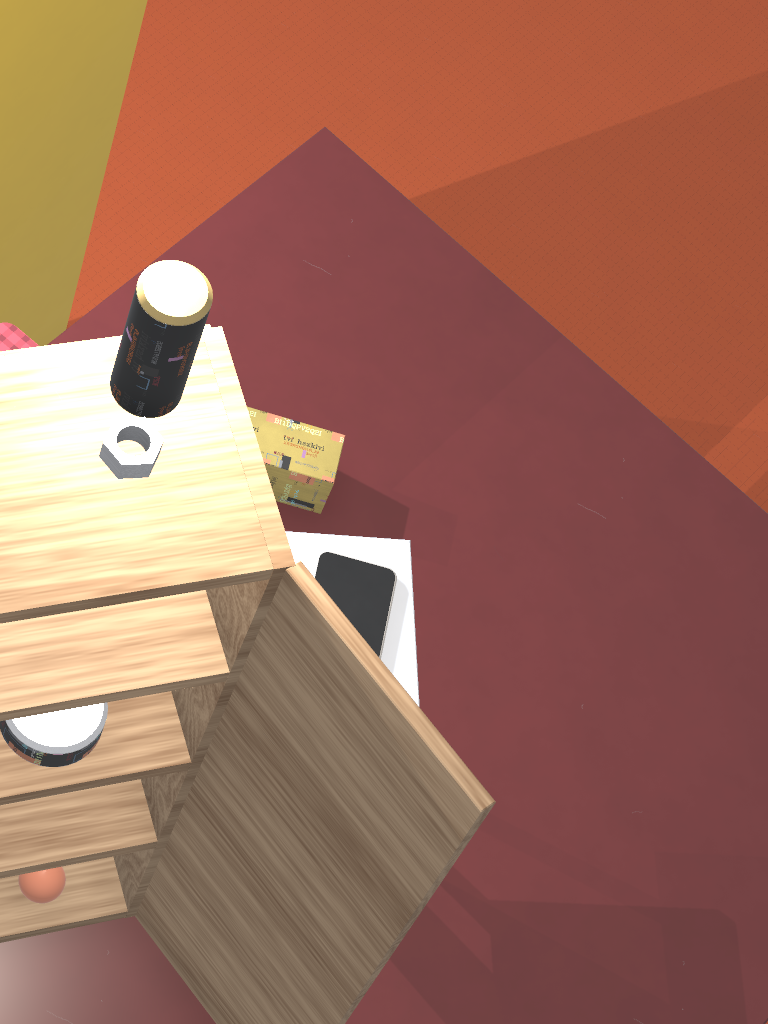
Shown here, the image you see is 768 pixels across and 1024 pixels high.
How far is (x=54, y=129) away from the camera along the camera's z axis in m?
3.218

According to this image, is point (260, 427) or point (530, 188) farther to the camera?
point (530, 188)

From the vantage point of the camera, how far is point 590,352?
3968 millimetres

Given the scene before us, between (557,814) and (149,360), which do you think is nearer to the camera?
(149,360)

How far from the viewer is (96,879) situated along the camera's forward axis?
2558 mm

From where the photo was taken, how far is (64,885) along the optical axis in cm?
252.1

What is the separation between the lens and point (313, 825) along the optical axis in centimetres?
214.6

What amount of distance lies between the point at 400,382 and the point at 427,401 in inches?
1.38

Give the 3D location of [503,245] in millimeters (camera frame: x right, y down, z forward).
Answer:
(174, -387, 4023)

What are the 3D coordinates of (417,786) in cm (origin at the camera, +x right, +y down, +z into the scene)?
(2.4, 19.5, 197.0)

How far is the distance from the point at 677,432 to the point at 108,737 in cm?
182.6

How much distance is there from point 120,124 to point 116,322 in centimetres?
115.6

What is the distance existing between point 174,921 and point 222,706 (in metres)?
0.392

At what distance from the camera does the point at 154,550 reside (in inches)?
76.77

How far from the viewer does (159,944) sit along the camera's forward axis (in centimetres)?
254.9

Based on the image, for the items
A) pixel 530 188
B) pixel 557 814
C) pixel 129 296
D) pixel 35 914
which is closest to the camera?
pixel 35 914

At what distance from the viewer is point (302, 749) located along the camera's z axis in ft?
6.868
